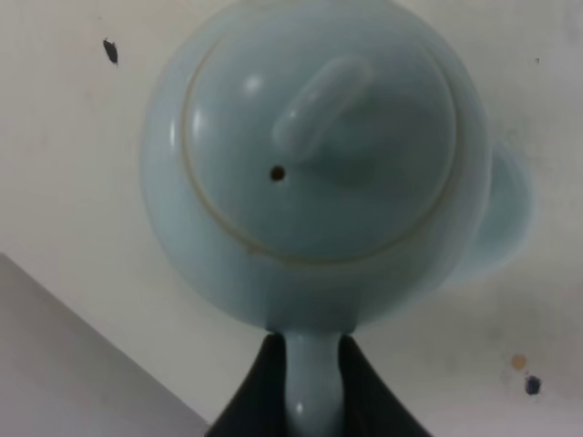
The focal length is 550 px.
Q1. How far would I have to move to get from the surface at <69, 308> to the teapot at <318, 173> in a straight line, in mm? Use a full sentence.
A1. The teapot at <318, 173> lies at a distance from the surface at <69, 308> of about 276 mm.

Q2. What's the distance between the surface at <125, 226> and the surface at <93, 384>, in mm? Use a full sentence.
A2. The 3D distance between the surface at <125, 226> and the surface at <93, 384> comes to 137 mm.

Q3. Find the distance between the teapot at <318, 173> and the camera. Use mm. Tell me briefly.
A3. The scene depth at the teapot at <318, 173> is 186 mm.

